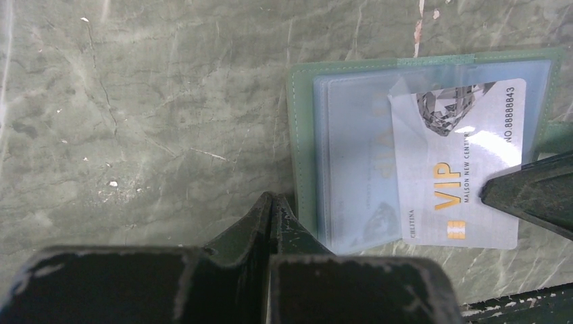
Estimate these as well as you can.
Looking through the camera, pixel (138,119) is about 12.7 cm away.
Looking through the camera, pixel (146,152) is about 13.2 cm away.
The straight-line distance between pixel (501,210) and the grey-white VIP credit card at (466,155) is 3.0 cm.
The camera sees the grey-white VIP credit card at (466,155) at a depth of 13.7 cm.
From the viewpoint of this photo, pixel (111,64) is 11.8 cm away.
